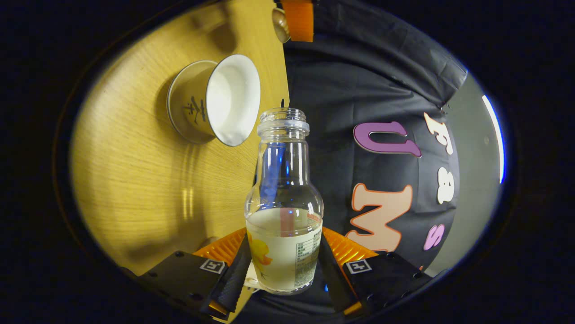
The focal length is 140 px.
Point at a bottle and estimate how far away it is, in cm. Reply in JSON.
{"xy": [284, 203], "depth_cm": 9.2}
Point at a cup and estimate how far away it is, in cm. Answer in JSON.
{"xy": [202, 102], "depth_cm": 8.8}
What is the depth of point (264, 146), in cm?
10.2
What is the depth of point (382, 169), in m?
0.53
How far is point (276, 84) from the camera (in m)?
0.46
